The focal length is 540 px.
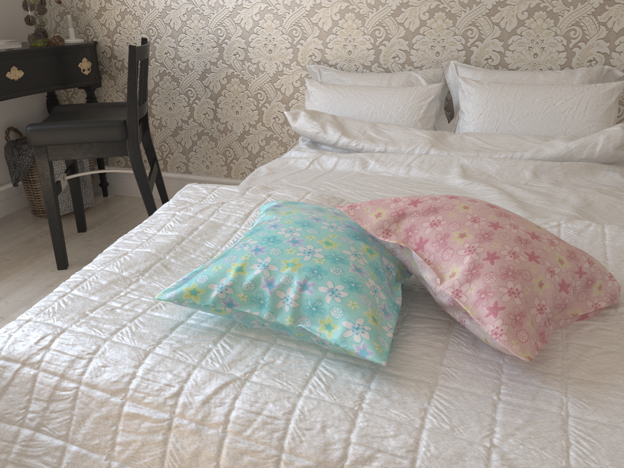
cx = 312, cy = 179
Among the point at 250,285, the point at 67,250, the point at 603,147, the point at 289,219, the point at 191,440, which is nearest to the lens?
the point at 191,440

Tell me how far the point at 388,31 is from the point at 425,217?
153cm

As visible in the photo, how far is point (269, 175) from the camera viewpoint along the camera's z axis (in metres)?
1.68

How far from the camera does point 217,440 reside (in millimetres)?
703

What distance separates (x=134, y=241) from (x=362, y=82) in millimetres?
1275

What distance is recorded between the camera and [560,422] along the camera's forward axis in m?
0.65

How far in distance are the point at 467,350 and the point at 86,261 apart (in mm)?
1817

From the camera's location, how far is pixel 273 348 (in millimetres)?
804

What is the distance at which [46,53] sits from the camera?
2.38m

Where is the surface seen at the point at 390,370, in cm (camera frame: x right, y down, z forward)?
(11, 27, 76)

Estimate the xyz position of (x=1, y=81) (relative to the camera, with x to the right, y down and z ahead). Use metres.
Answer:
(-1.26, -0.40, 2.18)

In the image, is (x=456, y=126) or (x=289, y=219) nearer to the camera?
(x=289, y=219)

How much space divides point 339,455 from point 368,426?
0.16 feet

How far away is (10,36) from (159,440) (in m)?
2.53

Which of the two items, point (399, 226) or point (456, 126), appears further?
point (456, 126)

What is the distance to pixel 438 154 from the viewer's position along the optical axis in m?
1.73

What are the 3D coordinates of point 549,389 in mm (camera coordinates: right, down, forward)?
(316, 278, 714)

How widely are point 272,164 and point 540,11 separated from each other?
3.88 feet

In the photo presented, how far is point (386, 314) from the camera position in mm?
802

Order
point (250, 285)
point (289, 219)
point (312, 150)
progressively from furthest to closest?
point (312, 150) → point (289, 219) → point (250, 285)

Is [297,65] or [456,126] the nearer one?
[456,126]

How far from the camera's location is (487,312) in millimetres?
733

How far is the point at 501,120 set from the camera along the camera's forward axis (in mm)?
1856
